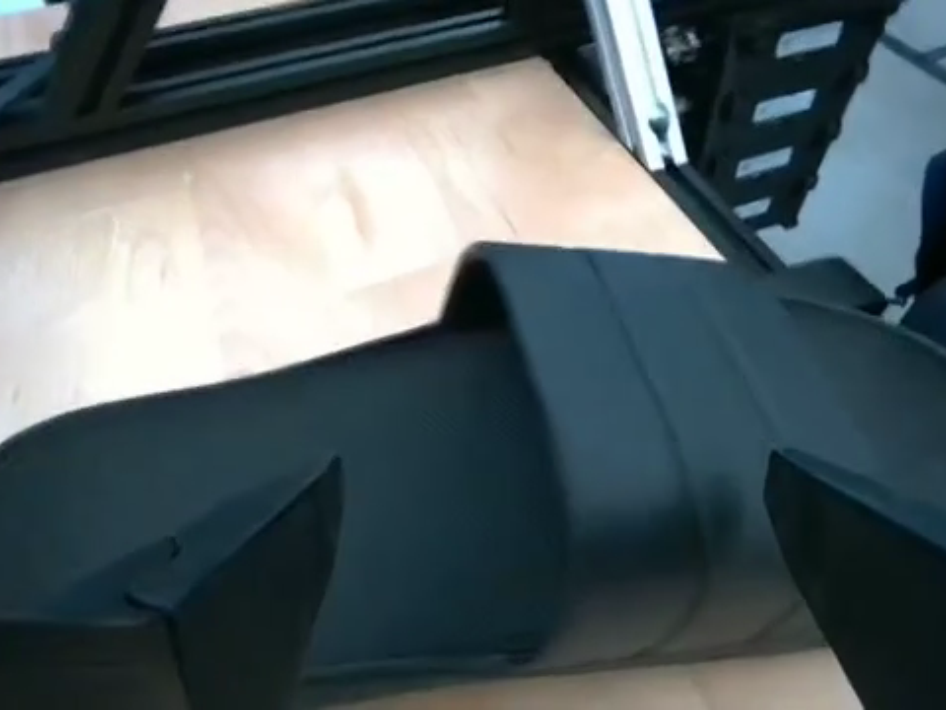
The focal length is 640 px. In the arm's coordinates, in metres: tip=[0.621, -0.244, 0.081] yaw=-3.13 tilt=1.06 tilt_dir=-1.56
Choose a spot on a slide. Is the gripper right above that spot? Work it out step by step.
Slide: at (511, 492)
Spot straight below the gripper: (555, 472)
Error right in the image ≈ -0.007 m
Error up in the image ≈ 0.011 m (measured parallel to the ground, though from here the point appears below the landing spot)
Image right, in the arm's axes = (cos(yaw), sin(yaw)) = (cos(-3.13), sin(-3.13)) = (-1.000, -0.012)
Image up, in the arm's axes = (-sin(yaw), cos(yaw)) = (0.012, -1.000)
Move = error right × image right + error up × image up = -0.007 × (-1.000, -0.012) + 0.011 × (0.012, -1.000) = (0.007, -0.011) m
Target = tip + move = (0.621, -0.244) + (0.007, -0.011) = (0.628, -0.255) m
Length of the move = √(0.007² + (-0.011)²) = 0.013 m
Lined up (within 0.02 m)? 0.013 < 0.02, so yes
